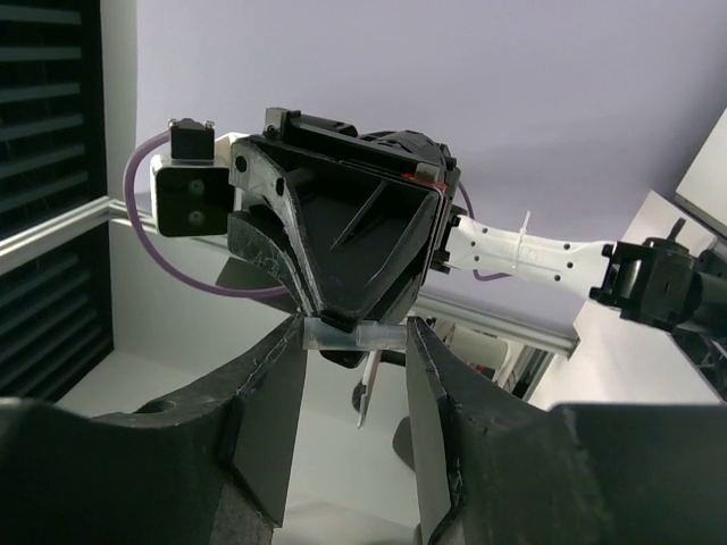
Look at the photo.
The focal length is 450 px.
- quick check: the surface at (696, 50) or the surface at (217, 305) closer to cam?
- The surface at (696, 50).
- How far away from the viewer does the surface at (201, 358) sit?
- 2696 mm.
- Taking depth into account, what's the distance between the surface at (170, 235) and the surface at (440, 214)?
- 150 mm.
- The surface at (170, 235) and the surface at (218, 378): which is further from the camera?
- The surface at (170, 235).
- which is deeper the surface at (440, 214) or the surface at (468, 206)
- The surface at (468, 206).
